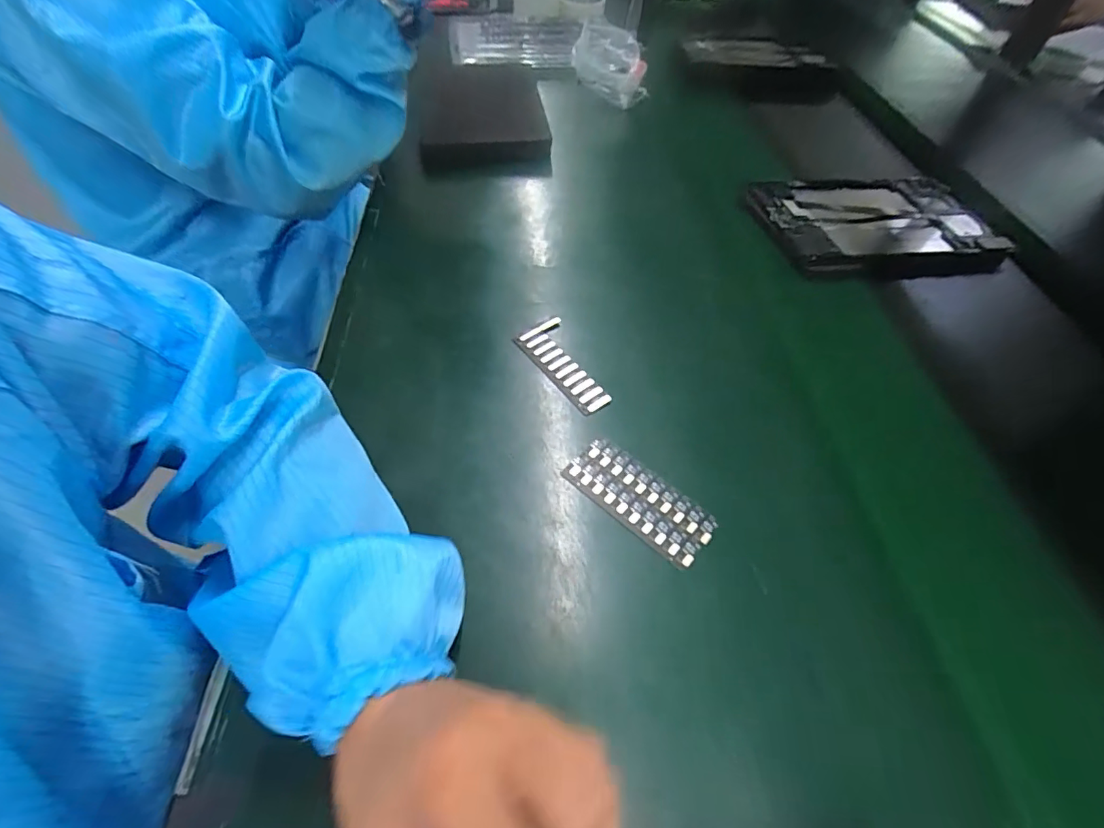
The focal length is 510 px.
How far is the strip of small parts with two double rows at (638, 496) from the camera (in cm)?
32.8
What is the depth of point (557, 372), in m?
0.390
